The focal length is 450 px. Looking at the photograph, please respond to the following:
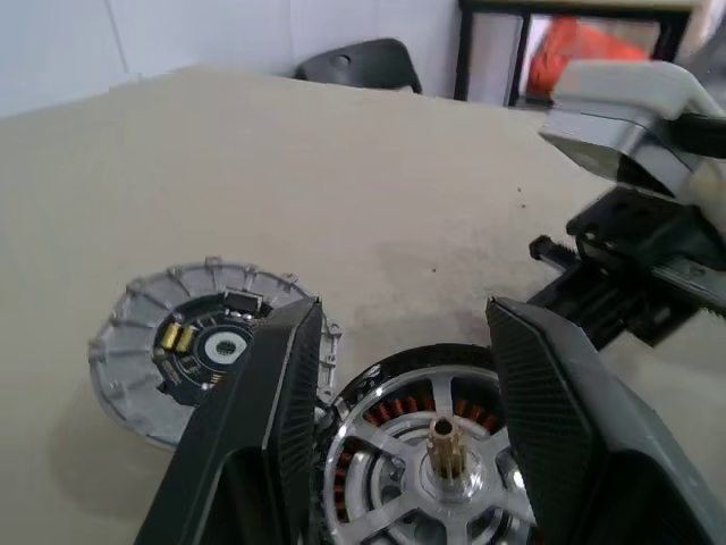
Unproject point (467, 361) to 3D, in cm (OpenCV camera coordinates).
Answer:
(4.2, 3.3, 17.5)

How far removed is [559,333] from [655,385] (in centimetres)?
16.5

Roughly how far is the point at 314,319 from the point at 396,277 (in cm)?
17.9

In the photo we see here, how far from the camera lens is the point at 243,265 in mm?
187

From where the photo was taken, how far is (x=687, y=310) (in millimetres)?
174

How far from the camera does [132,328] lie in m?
0.164

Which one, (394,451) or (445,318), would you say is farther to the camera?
(445,318)

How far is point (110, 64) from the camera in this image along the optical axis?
64.2 cm

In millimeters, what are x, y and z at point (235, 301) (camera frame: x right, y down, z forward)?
(-51, 10, 180)

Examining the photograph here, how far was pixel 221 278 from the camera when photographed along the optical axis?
0.183 metres

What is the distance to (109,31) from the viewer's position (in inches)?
24.67

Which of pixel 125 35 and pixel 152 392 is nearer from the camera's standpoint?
pixel 152 392

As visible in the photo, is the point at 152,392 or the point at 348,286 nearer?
the point at 152,392

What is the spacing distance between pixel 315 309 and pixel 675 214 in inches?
5.37

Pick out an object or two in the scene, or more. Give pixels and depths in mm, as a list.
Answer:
- lid [199, 353]: 165 mm
- spoked rotor [437, 455]: 137 mm

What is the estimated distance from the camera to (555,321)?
0.266ft

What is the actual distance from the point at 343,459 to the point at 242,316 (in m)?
0.068

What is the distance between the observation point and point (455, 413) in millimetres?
167
